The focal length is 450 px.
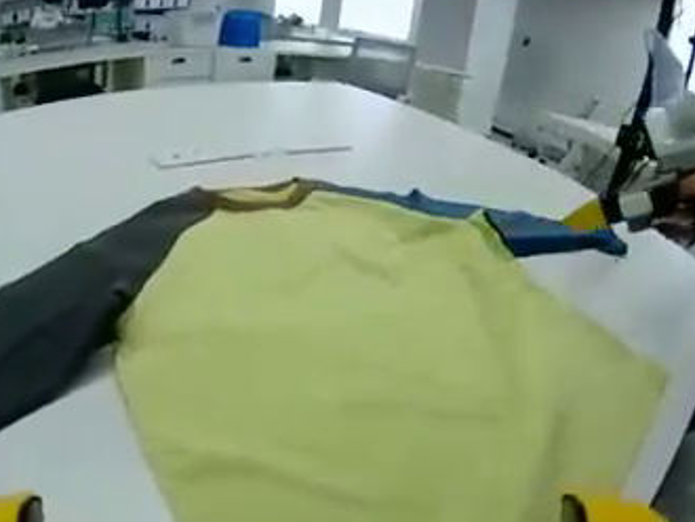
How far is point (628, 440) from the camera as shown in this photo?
0.24 m

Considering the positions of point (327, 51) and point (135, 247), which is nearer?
point (135, 247)

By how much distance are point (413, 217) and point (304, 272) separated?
0.15m

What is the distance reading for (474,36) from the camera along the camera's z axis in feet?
12.26

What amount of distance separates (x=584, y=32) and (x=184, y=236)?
4919mm

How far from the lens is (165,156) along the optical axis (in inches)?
21.50

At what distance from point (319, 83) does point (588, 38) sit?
13.325 feet

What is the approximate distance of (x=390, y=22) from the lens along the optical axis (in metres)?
4.88

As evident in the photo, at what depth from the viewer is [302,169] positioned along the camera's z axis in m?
0.56

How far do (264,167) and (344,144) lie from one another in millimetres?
181

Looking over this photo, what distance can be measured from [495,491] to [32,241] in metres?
0.42

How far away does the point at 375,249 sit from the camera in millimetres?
396

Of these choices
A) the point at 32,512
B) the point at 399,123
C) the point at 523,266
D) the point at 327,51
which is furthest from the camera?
the point at 327,51

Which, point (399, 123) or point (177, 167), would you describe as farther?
point (399, 123)

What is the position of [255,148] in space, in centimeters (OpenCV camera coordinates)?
(-12.6, -16.2, 61.0)

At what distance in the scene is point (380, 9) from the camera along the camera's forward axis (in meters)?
4.95

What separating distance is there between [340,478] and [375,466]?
20 millimetres

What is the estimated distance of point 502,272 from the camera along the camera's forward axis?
1.332 feet

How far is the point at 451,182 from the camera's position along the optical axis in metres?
0.62

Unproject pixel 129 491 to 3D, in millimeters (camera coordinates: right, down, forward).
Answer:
(-99, 104, 166)

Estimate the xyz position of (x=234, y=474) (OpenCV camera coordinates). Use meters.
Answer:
(-0.052, 0.100, 0.187)

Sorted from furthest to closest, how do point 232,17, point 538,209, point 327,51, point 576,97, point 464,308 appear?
point 576,97 > point 327,51 > point 232,17 > point 538,209 > point 464,308

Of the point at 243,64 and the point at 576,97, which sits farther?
the point at 576,97
